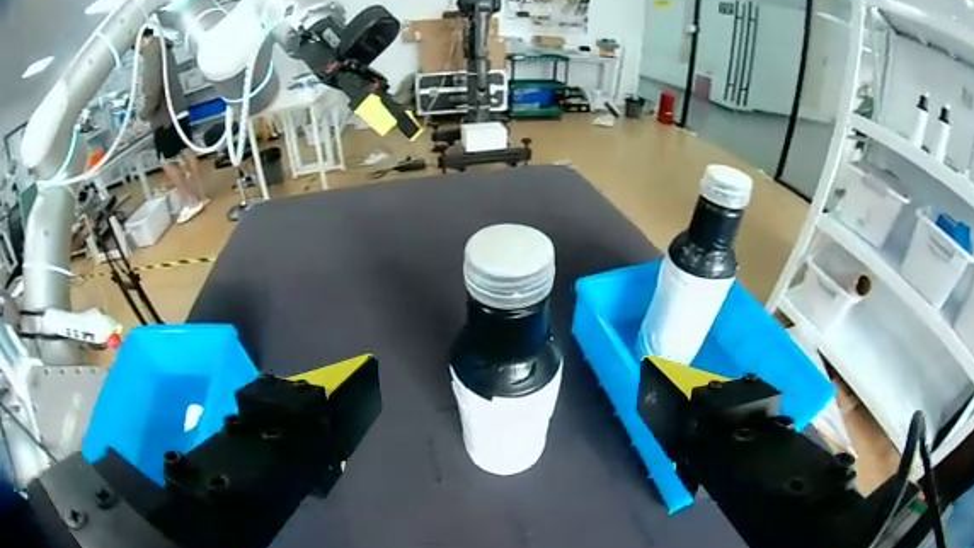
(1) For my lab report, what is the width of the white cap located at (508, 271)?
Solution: 3.8cm
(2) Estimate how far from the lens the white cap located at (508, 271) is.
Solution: 14.5cm
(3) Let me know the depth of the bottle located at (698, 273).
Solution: 25.0cm
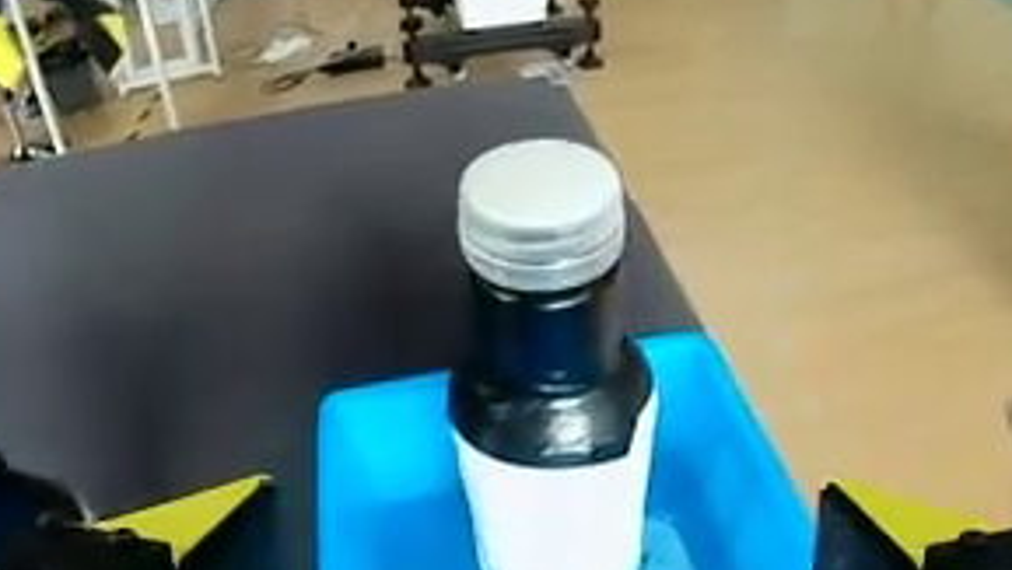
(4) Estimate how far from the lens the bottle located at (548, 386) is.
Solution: 19.1cm
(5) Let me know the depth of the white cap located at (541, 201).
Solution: 16.9cm
